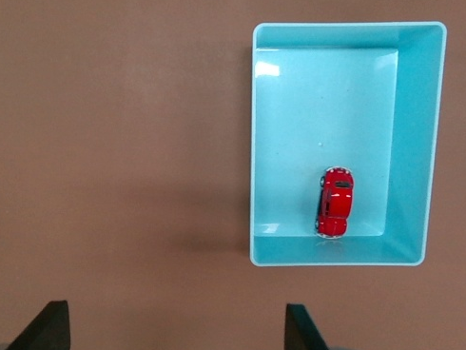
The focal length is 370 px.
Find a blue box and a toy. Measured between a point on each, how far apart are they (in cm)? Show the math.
Blue box: pixel (347, 94), depth ≈ 56.3 cm
Toy: pixel (337, 182), depth ≈ 55.8 cm
Gap in the image plane ≈ 13.6 cm
Depth gap = 56.3 - 55.8 = 0.5 cm
Distance = sqrt(gap in the image plane^2 + depth gap^2) = sqrt(13.6^2 + 0.5^2) = 13.6 cm
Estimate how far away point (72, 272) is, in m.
0.618
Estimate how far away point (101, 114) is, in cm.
57.5
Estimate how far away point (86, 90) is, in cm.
57.0
